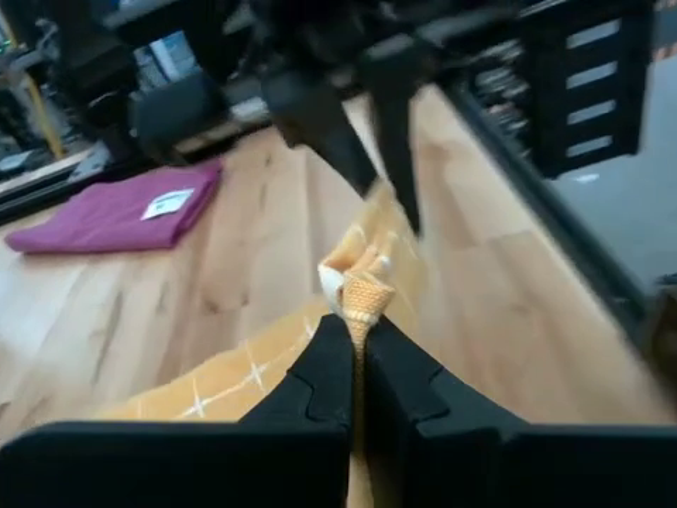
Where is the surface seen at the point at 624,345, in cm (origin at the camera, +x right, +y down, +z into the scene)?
(12.3, 3.9, 20.3)

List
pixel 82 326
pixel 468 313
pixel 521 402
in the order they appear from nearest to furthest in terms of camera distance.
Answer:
pixel 521 402
pixel 468 313
pixel 82 326

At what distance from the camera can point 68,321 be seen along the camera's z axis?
0.353 m

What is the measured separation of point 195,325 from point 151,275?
9.2cm

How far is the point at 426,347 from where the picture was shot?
232 millimetres

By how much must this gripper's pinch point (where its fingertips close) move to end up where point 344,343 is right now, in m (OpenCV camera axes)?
(-0.002, -0.003, -0.023)

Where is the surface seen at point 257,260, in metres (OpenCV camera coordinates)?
(-0.061, 0.005, 0.337)

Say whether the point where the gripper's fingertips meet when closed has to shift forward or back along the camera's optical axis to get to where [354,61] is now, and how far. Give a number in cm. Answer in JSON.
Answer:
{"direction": "forward", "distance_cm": 9.0}

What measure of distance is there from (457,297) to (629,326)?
7.8 centimetres

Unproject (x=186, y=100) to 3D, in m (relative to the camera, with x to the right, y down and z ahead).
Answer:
(-0.065, -0.066, 0.193)

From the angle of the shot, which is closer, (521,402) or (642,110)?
(521,402)

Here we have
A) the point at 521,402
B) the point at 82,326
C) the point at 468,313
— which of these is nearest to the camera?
the point at 521,402

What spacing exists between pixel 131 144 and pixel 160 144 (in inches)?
15.65

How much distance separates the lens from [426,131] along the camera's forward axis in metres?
0.412

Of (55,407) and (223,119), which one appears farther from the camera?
(55,407)

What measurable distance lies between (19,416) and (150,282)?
0.126 metres

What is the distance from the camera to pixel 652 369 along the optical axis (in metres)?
0.185

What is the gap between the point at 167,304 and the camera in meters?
0.329

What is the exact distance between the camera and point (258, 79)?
0.203m

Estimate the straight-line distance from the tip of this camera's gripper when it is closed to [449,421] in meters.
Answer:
0.051

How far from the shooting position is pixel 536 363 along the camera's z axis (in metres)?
0.208

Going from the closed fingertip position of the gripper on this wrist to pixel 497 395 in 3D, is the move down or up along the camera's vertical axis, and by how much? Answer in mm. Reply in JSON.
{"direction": "down", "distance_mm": 42}

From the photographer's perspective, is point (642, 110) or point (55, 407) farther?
point (642, 110)

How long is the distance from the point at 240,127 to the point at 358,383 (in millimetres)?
170

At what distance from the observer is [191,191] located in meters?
0.428

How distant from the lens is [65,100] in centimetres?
47.6

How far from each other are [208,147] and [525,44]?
0.432m
